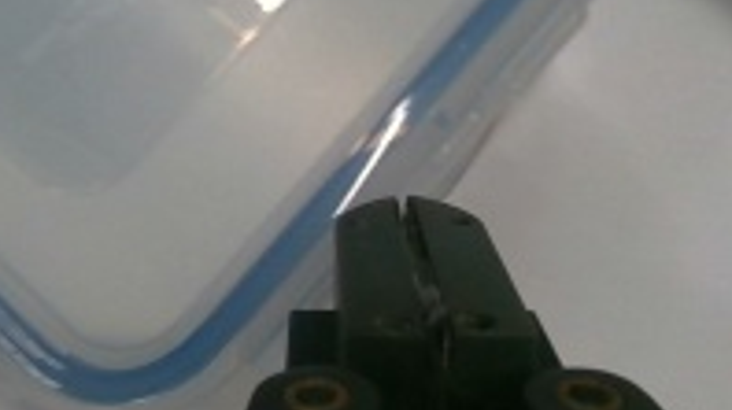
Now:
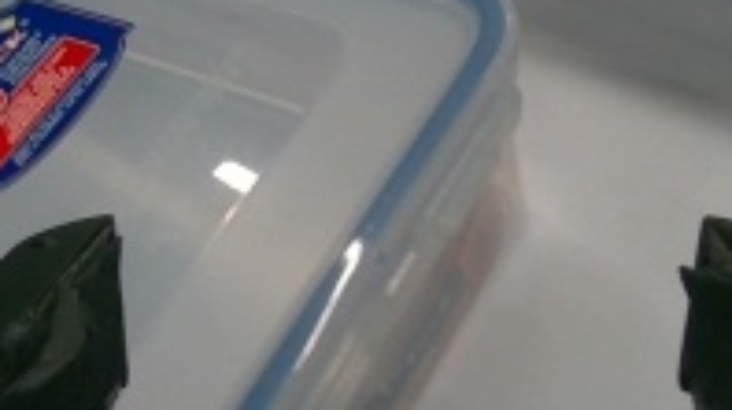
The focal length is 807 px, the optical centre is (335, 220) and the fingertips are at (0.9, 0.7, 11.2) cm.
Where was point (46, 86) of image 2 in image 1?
out of view
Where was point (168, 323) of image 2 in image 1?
[169, 152]
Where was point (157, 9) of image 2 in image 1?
out of view
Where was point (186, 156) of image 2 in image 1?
out of view
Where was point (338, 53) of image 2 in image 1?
out of view
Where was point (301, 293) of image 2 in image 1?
[336, 144]
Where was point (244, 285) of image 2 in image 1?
[266, 120]
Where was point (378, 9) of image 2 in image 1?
out of view
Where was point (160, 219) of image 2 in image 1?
[165, 13]
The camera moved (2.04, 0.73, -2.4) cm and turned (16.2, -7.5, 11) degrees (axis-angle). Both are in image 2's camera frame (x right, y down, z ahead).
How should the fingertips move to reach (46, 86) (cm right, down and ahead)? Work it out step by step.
In image 1: out of view, so can't triangulate
Estimated depth ≈ 17.0 cm
Right of the camera = (x - centre x) · depth / focal length = (46 - 335) · 17.0 / 807 = -6.1 cm
Down from the camera = (y - centre y) · depth / focal length = (86 - 220) · 17.0 / 807 = -2.8 cm
From the fingertips = (right, down, depth) - fingertips = (-6.1, -2.8, 17.0) - (0.9, 0.7, 11.2) = (-7.0, -3.5, 5.8) cm
Is that point where the fingertips would close? no
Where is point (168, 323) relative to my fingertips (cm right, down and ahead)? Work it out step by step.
In image 1: (169, 152)
Lens distortion: small
With the camera's turn undone = (169, 152) rotated by (-16.2, 7.5, -11) degrees = (287, 404)
Disparity in x = 287 - 168 = 119 px
Pixels from centre = 287 - 335 = -48 px
Depth = (focal length · move right - pixels from centre · move ahead) / disparity = (807 · 2.04 - (-48) · (-2.4)) / 119 = (1646.28 - 115.2) / 119 = 1531.08 / 119 = 12.9 cm
Right of the camera = (x - centre x) · depth / focal length = (168 - 335) · 12.9 / 807 = -2.7 cm
Down from the camera = (y - centre y) · depth / focal length = (323 - 220) · 12.9 / 807 = 1.6 cm
From the fingertips = (right, down, depth) - fingertips = (-2.7, 1.6, 12.9) - (0.9, 0.7, 11.2) = (-3.6, 0.9, 1.7) cm
Is that point where the fingertips would close? maybe
